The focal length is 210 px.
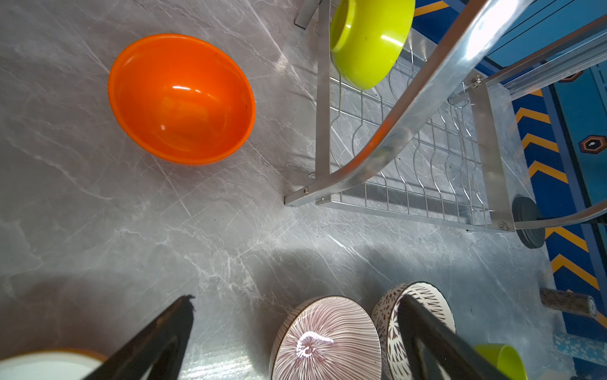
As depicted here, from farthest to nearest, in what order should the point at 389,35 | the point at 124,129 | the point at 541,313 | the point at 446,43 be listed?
the point at 541,313, the point at 389,35, the point at 124,129, the point at 446,43

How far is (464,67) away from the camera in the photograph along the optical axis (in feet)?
0.330

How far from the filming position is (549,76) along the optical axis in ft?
1.986

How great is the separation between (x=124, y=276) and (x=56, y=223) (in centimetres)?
6.5

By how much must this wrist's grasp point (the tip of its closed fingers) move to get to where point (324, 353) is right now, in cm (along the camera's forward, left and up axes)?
(13.2, -2.9, -11.6)

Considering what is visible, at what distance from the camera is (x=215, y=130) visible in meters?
0.216

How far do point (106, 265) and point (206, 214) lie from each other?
8.6 cm

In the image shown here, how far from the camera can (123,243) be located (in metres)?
0.186

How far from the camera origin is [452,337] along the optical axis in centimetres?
7.1

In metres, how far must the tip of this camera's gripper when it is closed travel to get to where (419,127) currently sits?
0.111

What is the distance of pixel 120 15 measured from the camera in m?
0.222

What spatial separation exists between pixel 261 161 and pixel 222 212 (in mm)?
72

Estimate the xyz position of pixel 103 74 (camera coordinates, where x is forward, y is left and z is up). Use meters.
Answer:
(0.206, 0.187, 0.102)

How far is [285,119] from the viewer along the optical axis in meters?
0.284

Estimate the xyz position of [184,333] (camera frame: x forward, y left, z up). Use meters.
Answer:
(0.086, 0.046, -0.056)

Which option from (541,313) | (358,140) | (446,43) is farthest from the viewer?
(541,313)

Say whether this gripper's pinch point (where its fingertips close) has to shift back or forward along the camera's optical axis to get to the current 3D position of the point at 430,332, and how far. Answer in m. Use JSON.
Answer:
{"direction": "back", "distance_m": 0.018}

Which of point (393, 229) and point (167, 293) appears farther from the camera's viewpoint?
point (393, 229)

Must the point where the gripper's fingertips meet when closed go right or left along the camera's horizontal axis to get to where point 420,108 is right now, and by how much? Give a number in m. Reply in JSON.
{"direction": "right", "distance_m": 0.066}

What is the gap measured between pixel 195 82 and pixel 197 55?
2.3 cm

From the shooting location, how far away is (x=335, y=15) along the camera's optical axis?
25.9 cm

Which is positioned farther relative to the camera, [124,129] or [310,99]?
[310,99]

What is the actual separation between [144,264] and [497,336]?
22.18 inches

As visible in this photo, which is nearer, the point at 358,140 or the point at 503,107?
the point at 358,140

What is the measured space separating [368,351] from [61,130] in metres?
0.341

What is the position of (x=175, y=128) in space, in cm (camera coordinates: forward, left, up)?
(20.3, 11.6, 5.2)

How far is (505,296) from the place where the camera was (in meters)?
0.415
